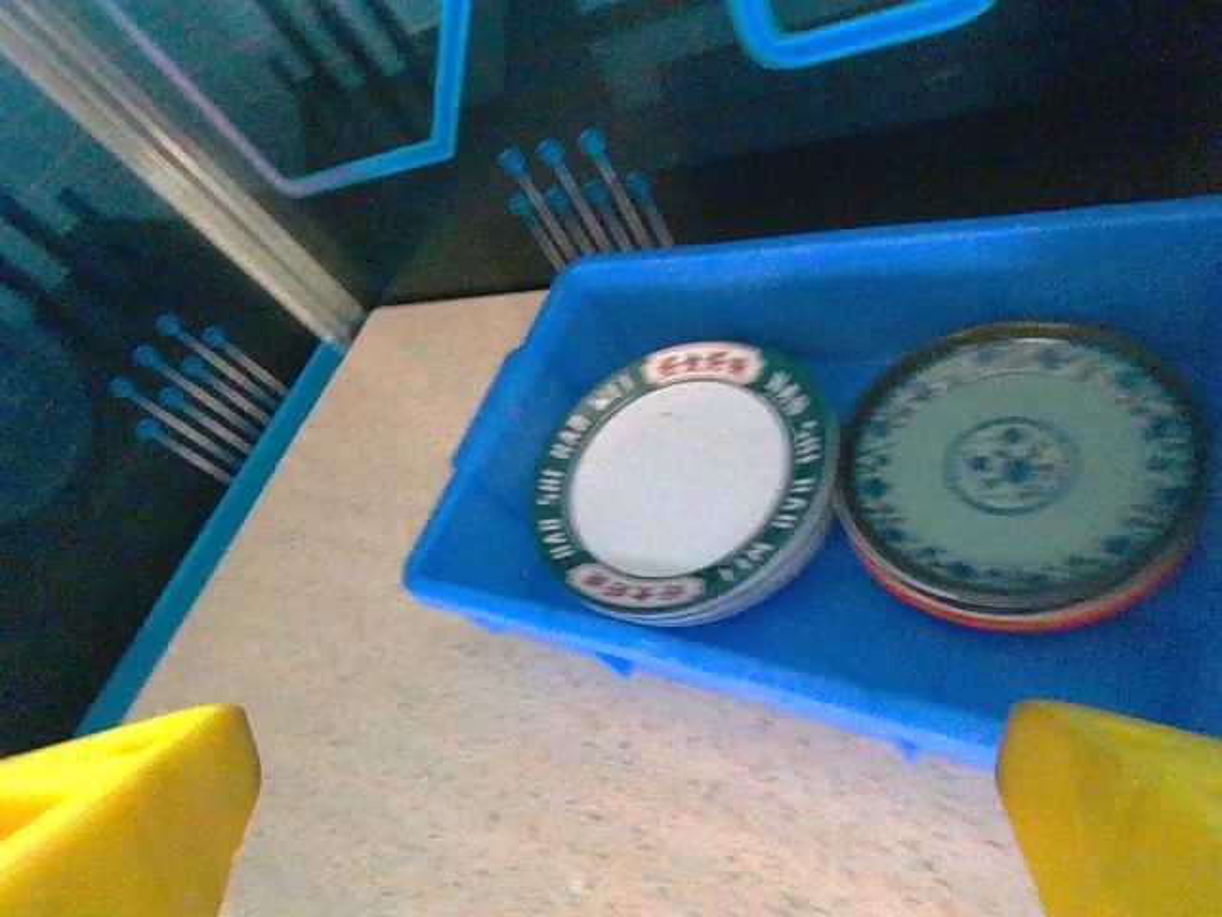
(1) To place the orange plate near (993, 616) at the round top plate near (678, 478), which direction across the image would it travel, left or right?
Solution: Left
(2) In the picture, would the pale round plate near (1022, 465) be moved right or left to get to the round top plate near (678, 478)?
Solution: Left
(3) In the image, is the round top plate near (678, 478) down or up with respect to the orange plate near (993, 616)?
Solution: Up
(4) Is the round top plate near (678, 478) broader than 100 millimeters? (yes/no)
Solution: Yes
